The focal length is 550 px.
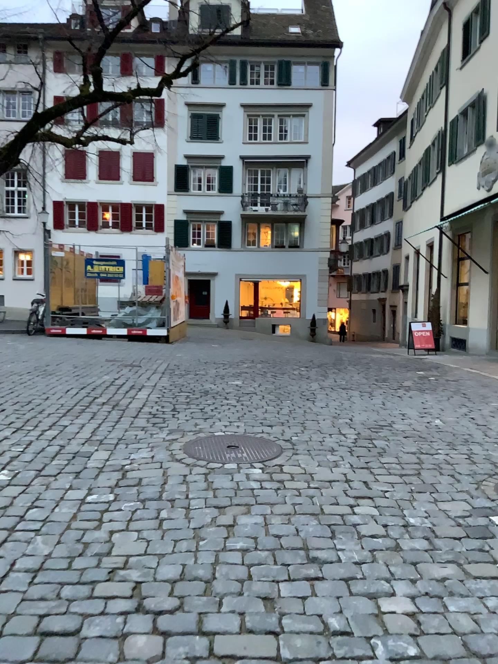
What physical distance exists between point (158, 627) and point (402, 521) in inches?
59.9

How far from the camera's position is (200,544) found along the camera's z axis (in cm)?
272

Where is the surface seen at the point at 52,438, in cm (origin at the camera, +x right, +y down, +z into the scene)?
(-156, 90, 438)

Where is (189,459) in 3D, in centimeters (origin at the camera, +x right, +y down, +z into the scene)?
(-43, 98, 402)

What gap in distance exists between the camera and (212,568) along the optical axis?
8.23 ft

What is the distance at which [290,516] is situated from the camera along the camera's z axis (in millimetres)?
3059

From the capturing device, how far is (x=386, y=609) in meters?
2.23

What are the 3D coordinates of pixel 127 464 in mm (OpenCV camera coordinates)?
(-845, 976, 3861)

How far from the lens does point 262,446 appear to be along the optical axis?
435cm

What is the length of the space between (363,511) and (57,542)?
165 cm

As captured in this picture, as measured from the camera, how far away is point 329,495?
3.37 m

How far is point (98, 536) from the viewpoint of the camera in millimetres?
2785

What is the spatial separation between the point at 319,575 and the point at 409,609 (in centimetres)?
41

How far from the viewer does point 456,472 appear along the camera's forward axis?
385 centimetres

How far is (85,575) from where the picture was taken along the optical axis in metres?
2.43
